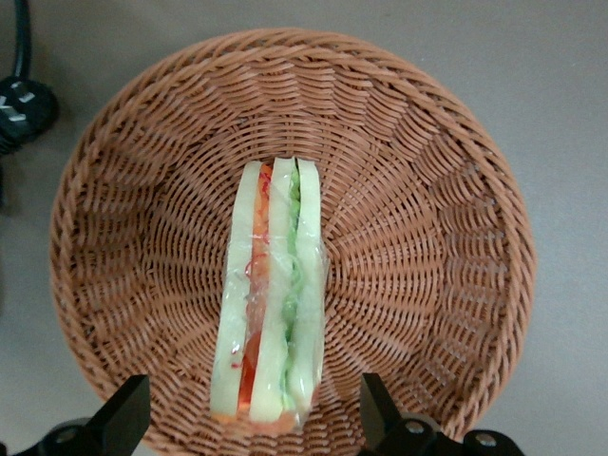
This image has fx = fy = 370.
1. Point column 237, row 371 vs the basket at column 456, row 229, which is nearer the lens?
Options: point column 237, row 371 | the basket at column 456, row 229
point column 237, row 371
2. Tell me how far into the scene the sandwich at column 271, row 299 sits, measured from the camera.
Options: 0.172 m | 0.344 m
0.172 m
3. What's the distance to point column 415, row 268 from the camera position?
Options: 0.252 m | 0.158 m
0.252 m
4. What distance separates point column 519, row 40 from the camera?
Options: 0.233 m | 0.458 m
0.233 m
